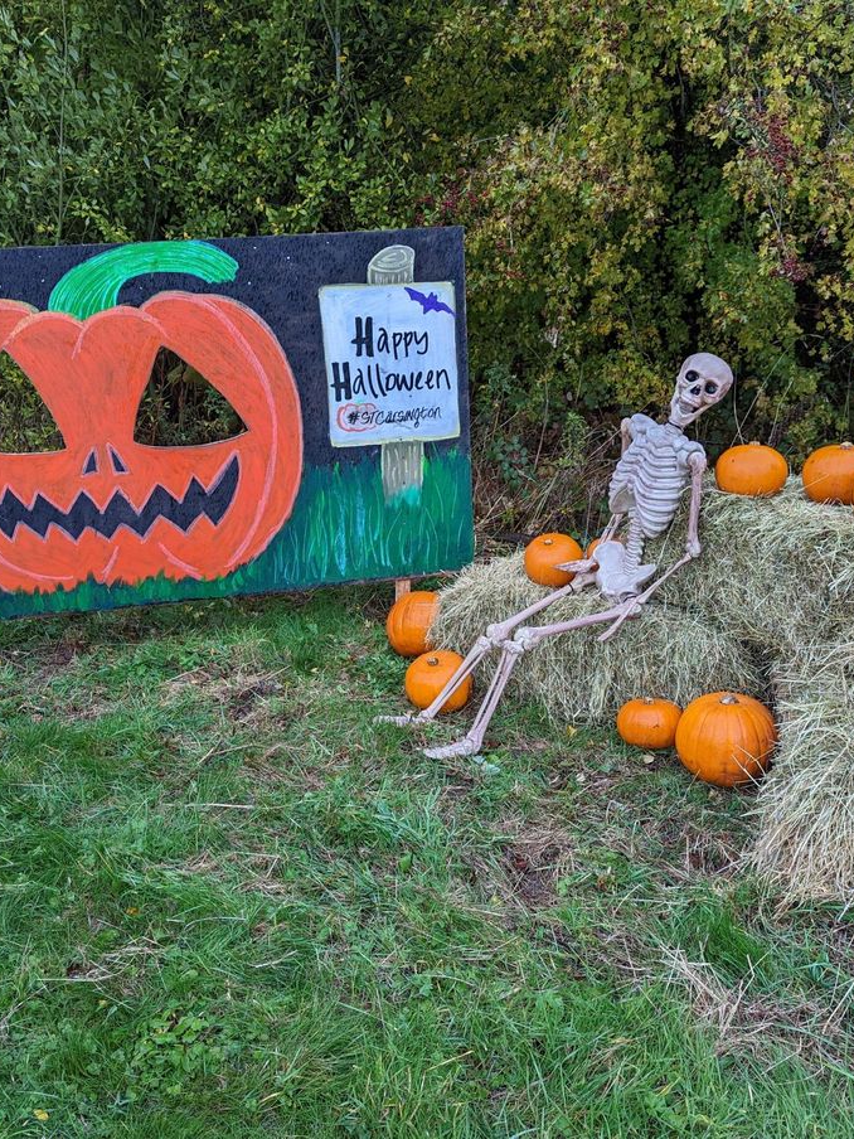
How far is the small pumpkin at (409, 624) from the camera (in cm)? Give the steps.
Endpoints: (412, 591), (412, 657)
Physical size ≈ 31.6 cm
Size in the image = 657 − 591 = 66 px
Focal length ≈ 910 px
Depth = focal length × physical size / size in the image = 910 × 31.6 / 66 = 435.7 cm
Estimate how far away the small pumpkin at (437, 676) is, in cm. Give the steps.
Endpoints: (404, 681), (473, 681)
Physical size ≈ 28.7 cm
Size in the image = 473 − 404 = 69 px
Depth = focal length × physical size / size in the image = 910 × 28.7 / 69 = 378.5 cm
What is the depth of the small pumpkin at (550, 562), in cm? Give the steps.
Endpoints: (523, 556), (583, 556)
Physical size ≈ 25.7 cm
Size in the image = 583 − 523 = 60 px
Depth = focal length × physical size / size in the image = 910 × 25.7 / 60 = 389.8 cm
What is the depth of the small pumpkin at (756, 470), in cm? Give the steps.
Endpoints: (714, 470), (788, 470)
Physical size ≈ 29.1 cm
Size in the image = 788 − 714 = 74 px
Depth = focal length × physical size / size in the image = 910 × 29.1 / 74 = 357.9 cm
